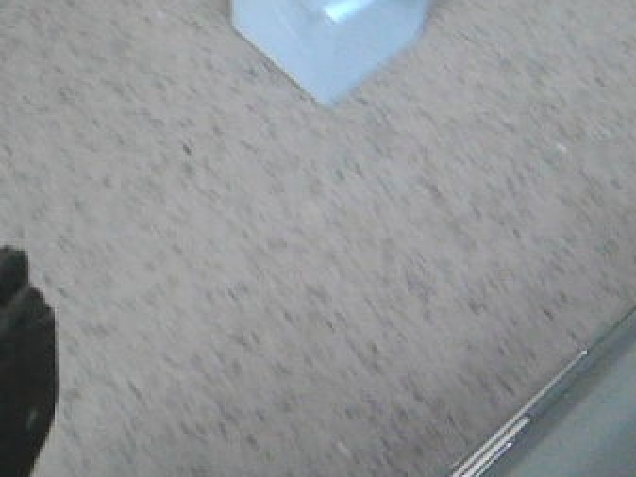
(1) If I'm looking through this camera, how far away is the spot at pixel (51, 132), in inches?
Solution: 14.8 inches
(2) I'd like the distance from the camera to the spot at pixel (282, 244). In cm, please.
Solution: 35.8 centimeters
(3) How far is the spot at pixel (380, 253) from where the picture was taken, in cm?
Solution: 35.8 centimeters
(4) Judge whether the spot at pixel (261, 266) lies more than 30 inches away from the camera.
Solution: no
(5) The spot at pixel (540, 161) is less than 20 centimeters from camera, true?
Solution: no
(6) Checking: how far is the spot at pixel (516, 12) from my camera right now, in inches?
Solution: 16.5 inches
